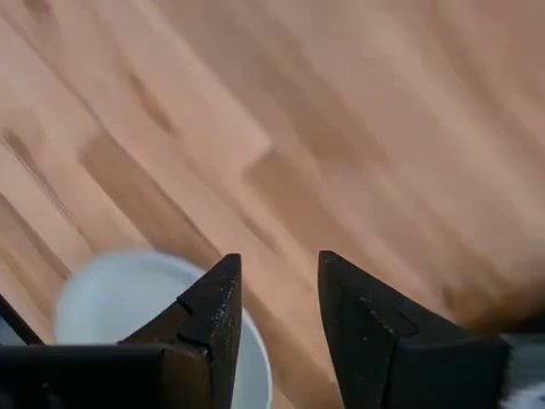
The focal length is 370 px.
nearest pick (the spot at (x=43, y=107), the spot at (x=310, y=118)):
spot at (x=310, y=118)
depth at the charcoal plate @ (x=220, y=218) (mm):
Charcoal plate not visible.
